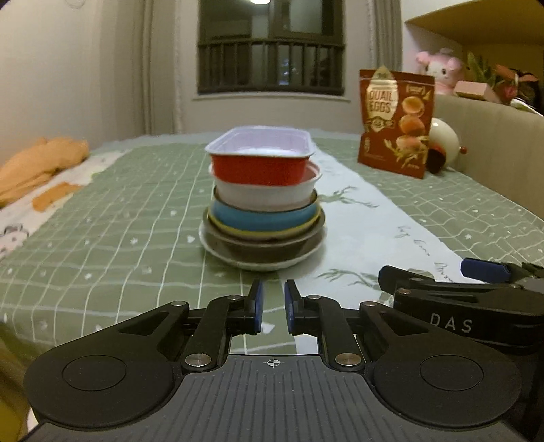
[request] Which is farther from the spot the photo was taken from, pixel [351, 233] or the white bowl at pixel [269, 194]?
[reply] pixel [351, 233]
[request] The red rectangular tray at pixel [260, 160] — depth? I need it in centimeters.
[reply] 25.5 centimeters
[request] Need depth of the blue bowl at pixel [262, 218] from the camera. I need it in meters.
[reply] 0.290 meters
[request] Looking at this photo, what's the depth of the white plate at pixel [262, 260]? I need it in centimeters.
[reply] 29.6 centimeters
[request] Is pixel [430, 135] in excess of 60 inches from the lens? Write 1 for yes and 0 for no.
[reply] 0
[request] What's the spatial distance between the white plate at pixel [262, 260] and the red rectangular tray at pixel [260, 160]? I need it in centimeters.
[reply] 11.5 centimeters
